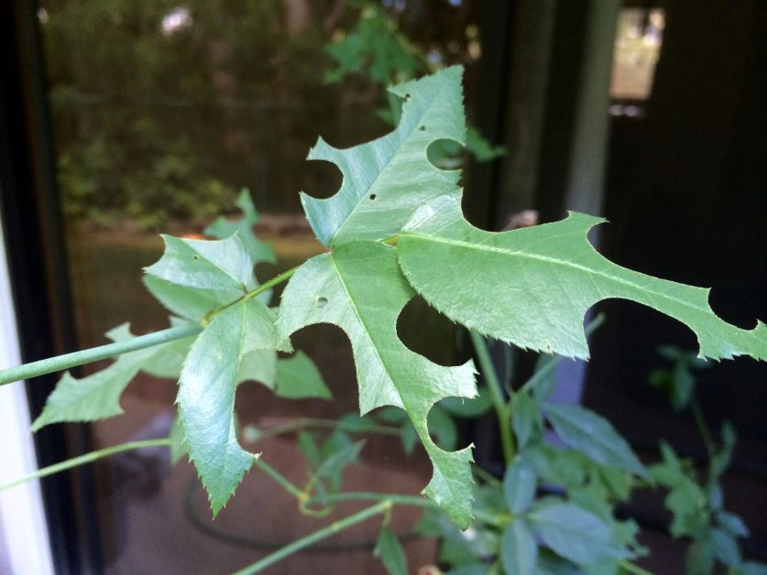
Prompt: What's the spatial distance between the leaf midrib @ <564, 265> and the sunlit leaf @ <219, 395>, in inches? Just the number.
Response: 2.5

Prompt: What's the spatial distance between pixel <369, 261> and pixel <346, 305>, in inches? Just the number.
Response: 0.4

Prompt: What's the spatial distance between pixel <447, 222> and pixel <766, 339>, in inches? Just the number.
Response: 2.3

